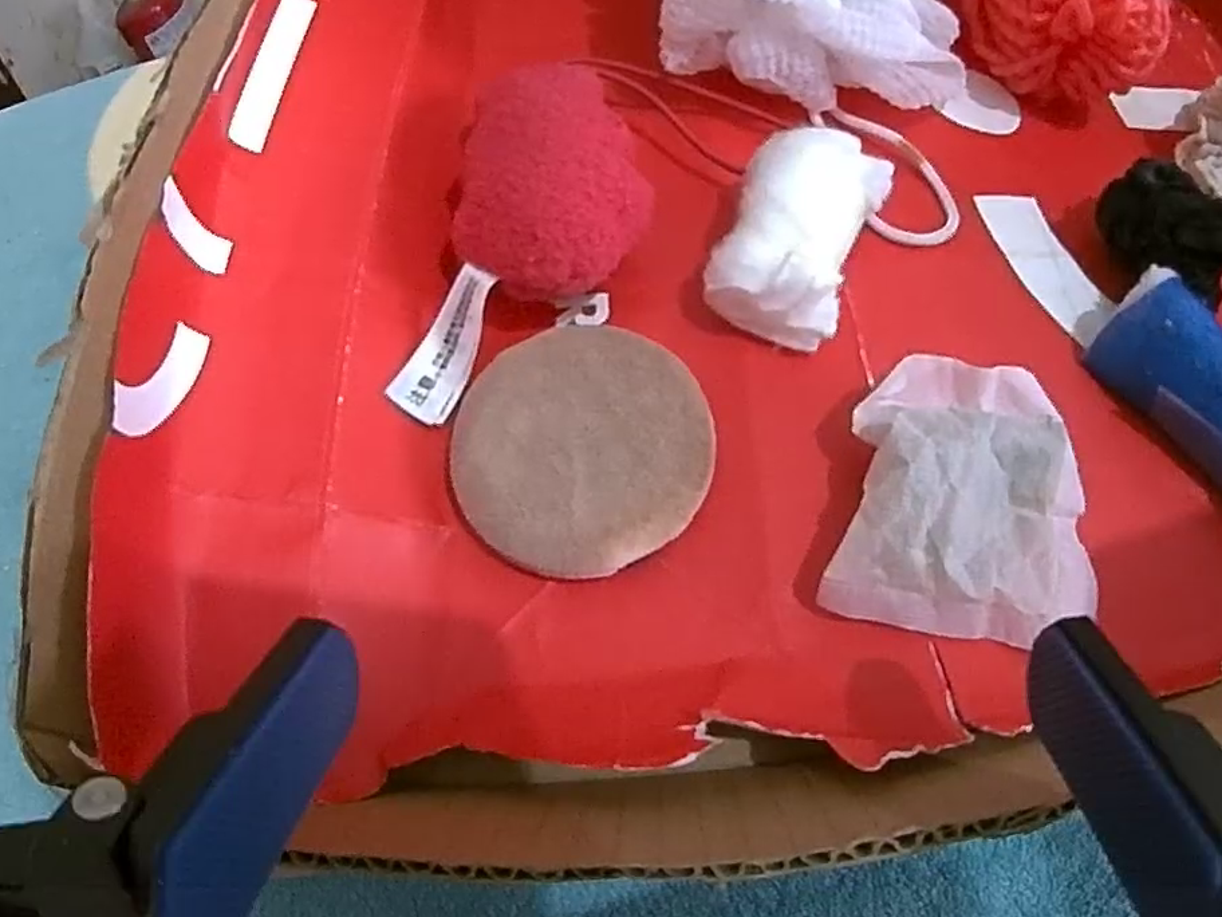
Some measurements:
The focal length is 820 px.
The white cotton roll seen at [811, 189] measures 1.0 in across.
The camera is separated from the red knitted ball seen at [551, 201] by 6.6 in.
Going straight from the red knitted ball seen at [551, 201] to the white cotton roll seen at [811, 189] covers 2.2 in.
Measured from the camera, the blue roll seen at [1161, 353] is 6.4 in away.
